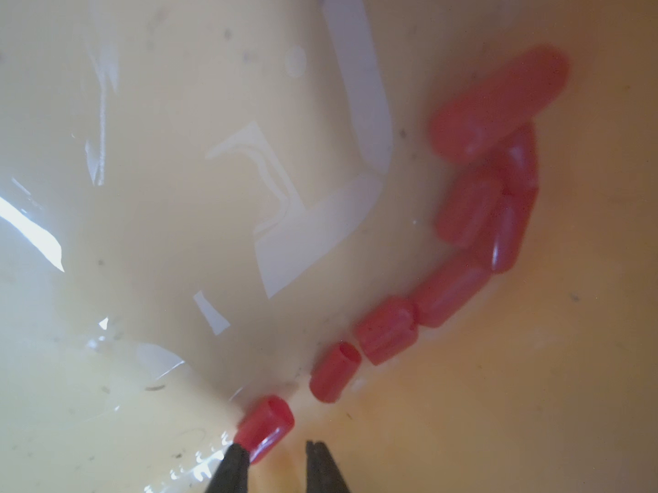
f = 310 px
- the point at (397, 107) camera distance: 6.9 cm
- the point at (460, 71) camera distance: 6.9 cm
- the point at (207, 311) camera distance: 7.3 cm
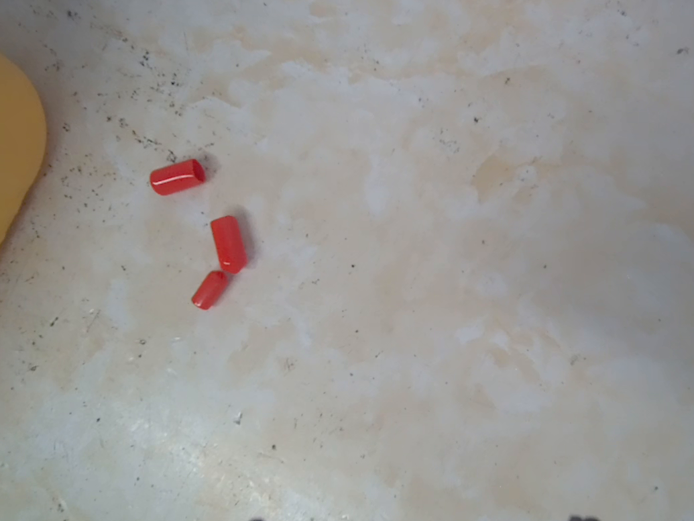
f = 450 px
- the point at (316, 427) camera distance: 21.3 cm
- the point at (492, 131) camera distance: 19.6 cm
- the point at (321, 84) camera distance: 22.1 cm
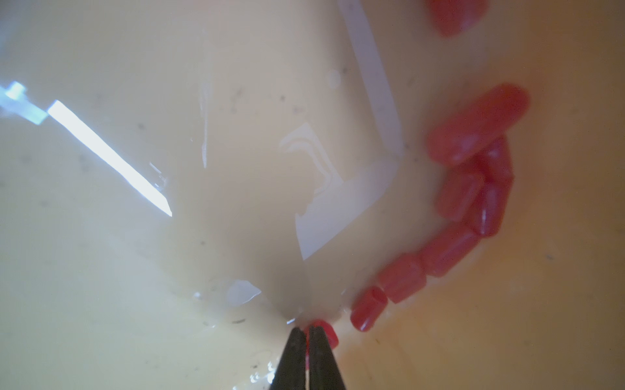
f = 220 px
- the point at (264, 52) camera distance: 5.2 cm
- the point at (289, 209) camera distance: 6.9 cm
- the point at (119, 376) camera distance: 9.0 cm
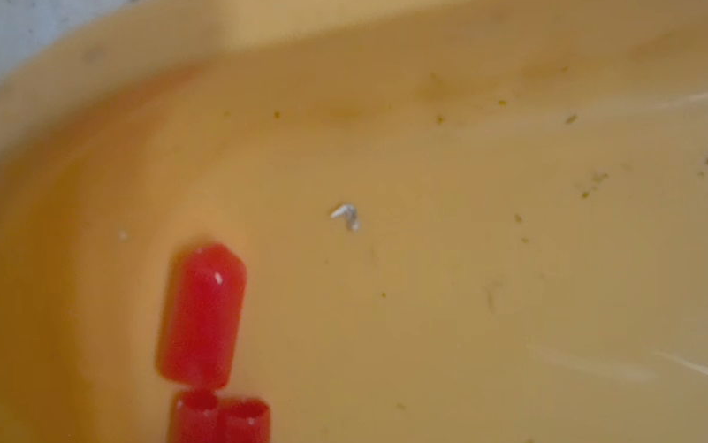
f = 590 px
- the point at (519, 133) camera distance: 10.5 cm
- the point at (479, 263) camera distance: 11.0 cm
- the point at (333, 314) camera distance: 11.1 cm
